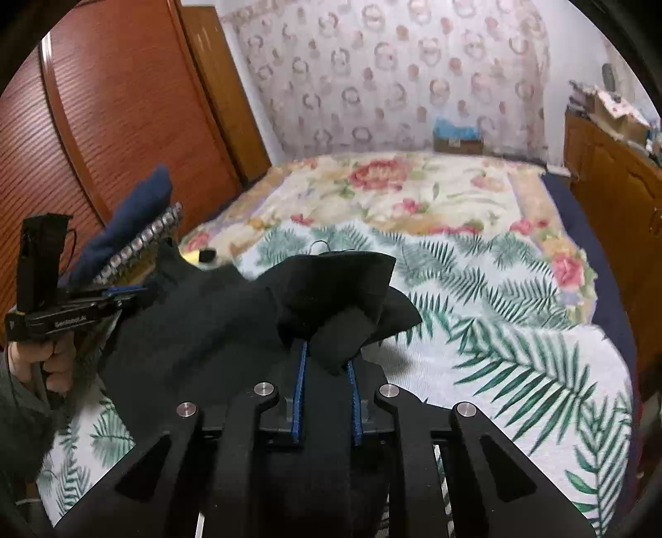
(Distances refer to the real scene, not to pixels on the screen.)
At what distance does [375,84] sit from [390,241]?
1.465m

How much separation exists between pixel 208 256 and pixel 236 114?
61.60 inches

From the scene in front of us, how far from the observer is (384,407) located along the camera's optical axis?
0.071m

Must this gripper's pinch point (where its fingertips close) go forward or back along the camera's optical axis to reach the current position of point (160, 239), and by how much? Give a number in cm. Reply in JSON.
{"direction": "forward", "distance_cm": 18.4}

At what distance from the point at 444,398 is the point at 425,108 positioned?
73.27 inches

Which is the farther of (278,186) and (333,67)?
(333,67)

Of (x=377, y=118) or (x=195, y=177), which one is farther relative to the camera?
(x=377, y=118)

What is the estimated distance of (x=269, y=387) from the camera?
7.6 centimetres

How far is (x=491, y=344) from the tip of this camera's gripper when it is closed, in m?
0.106

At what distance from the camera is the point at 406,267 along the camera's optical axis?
21.45 inches

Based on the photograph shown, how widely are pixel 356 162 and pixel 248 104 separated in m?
1.334

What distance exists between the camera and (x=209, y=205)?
111.1 cm

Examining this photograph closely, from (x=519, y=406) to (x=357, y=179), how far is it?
1.020 m

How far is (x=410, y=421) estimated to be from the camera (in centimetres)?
6.1

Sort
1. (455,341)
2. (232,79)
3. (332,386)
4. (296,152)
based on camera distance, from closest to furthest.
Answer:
1. (332,386)
2. (455,341)
3. (232,79)
4. (296,152)

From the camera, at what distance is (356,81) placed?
1418 millimetres

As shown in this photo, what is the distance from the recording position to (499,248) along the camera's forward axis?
0.436 m

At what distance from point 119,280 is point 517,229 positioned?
0.886 meters

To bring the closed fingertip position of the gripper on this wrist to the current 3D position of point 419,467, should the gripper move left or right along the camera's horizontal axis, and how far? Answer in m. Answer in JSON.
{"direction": "right", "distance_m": 0.021}

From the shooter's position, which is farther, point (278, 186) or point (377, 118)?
point (377, 118)

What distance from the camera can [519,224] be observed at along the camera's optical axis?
57.4 centimetres

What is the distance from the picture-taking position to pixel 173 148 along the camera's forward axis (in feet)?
2.862

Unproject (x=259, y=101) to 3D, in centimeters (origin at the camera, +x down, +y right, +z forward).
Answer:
(-147.0, -54.4, 175.3)

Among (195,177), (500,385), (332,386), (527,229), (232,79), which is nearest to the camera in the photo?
(332,386)

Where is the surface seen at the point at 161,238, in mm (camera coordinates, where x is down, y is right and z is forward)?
(-53, -235, 313)

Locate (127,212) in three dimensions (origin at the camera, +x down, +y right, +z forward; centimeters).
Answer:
(-8.8, -28.0, 27.6)

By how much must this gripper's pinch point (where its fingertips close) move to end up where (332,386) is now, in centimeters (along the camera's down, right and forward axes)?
(0.7, 0.2, -3.6)
